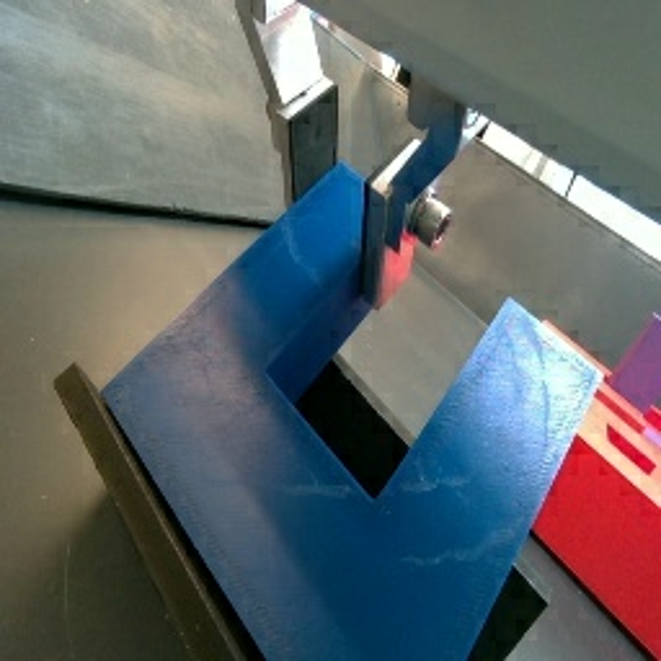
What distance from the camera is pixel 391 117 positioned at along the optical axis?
0.583m

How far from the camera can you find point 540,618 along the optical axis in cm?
18.8

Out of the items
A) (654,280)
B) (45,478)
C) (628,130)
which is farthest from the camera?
(654,280)

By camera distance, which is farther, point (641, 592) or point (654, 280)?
point (654, 280)

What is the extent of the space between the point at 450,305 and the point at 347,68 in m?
0.276

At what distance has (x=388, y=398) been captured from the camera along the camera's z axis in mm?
264

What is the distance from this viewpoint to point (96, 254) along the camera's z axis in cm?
21.9

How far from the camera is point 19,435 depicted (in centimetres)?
13.0

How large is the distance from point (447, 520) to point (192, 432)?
0.309 feet

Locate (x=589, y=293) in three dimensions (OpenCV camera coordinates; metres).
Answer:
(0.313, -0.033, 0.469)

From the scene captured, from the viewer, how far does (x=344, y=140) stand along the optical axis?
0.510m

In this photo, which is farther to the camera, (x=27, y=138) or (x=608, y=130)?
(x=27, y=138)

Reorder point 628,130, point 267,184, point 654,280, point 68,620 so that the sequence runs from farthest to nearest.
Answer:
point 654,280, point 267,184, point 68,620, point 628,130

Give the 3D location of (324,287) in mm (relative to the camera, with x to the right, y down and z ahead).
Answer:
(0, -14, 179)

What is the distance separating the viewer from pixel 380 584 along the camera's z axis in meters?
0.126

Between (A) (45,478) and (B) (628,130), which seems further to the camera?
(A) (45,478)

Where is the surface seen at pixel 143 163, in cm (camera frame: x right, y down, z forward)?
(-12.2, -8.5, 27.2)

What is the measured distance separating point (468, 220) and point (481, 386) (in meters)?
0.419

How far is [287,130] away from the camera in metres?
0.182

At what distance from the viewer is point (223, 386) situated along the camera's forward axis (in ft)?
0.518

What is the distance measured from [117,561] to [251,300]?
0.089m

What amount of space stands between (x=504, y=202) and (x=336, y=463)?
1.515 feet

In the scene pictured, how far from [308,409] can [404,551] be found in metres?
0.052
